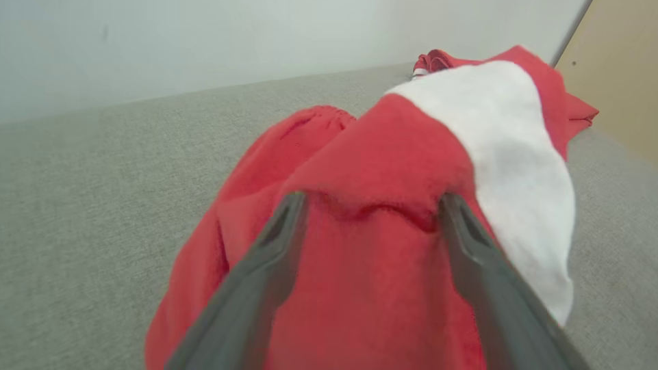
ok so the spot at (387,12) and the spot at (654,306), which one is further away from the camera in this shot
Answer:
the spot at (387,12)
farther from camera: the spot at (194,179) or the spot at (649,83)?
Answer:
the spot at (649,83)
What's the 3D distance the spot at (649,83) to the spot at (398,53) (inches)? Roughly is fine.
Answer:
35 inches
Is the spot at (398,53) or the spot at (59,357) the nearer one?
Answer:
the spot at (59,357)
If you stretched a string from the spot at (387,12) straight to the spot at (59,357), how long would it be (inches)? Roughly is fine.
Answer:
24 inches
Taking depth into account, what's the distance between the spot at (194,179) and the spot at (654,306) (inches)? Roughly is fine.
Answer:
13 inches
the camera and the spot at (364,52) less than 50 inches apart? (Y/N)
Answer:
Y
